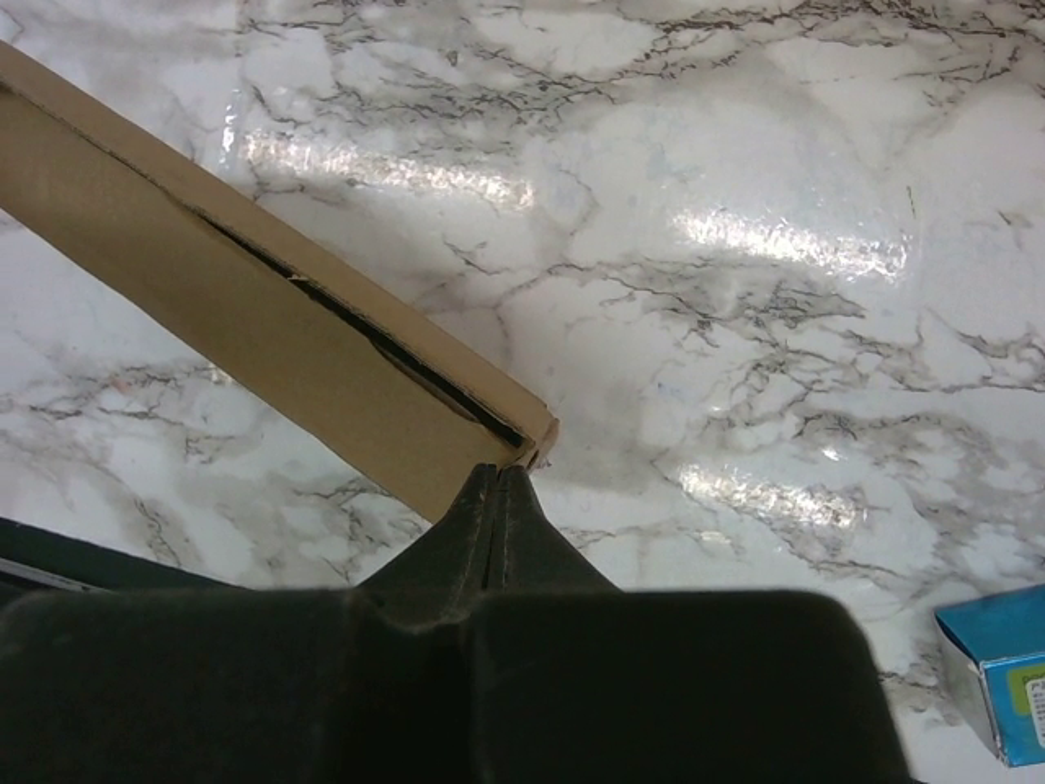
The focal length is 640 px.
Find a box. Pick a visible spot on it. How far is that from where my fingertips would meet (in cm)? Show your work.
Where the fingertips would meet: at (500, 480), depth ≈ 14.9 cm
Box: at (273, 309), depth ≈ 16.9 cm
Ahead = object depth − fingertip depth = 16.9 − 14.9 = 2.0 cm
Right of the fingertips ≈ -6.1 cm
Down from the fingertips ≈ -4.2 cm
Total distance = √(ahead² + right² + down²) = √(2.0² + (-6.1)² + (-4.2)²) = 7.7 cm
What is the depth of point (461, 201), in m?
0.29
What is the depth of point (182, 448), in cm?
32.6
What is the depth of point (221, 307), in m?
0.17
